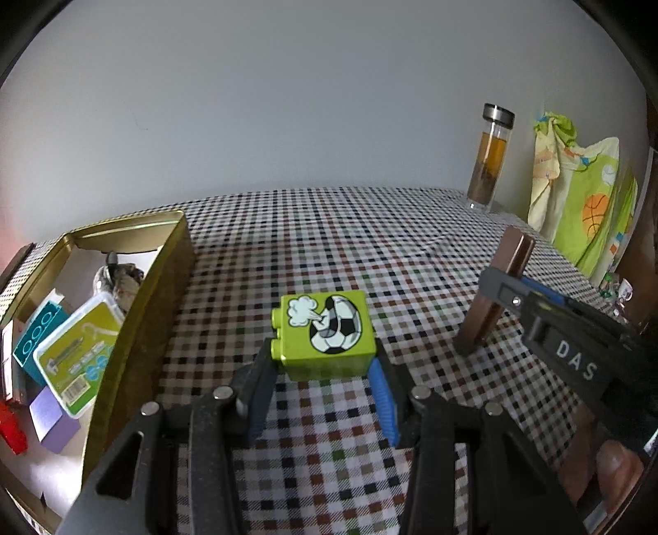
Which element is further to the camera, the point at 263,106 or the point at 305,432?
the point at 263,106

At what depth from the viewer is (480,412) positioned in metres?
0.06

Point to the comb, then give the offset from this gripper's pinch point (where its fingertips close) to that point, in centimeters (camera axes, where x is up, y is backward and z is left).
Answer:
(479, 318), offset (0.9, -1.6, -10.8)

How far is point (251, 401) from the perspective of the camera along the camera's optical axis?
0.07 meters

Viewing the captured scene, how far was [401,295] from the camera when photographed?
0.706 ft

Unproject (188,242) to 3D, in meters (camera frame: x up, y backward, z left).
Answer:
(0.037, -0.215, 0.128)

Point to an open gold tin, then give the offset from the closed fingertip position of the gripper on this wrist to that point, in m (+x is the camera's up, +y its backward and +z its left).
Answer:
[136,305], offset (0.021, 0.010, 0.111)

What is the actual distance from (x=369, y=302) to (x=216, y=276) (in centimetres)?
14.0

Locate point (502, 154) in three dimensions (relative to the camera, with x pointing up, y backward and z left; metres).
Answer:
(0.236, -0.331, -0.336)

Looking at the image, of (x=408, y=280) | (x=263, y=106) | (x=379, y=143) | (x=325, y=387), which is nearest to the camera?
(x=325, y=387)

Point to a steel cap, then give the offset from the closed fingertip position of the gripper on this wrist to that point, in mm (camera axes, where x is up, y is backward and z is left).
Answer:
(498, 115), offset (325, -154, -310)

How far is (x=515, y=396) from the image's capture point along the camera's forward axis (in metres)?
0.13

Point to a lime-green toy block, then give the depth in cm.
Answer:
[327, 333], 10.0 cm

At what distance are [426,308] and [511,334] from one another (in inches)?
3.63

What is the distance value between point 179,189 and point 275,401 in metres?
0.37

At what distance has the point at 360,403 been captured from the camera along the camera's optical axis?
139mm

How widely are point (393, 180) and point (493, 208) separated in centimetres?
23.9

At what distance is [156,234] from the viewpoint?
22.2cm

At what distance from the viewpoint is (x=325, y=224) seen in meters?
0.30

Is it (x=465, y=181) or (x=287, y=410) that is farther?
(x=465, y=181)

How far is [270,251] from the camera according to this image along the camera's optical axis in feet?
0.83
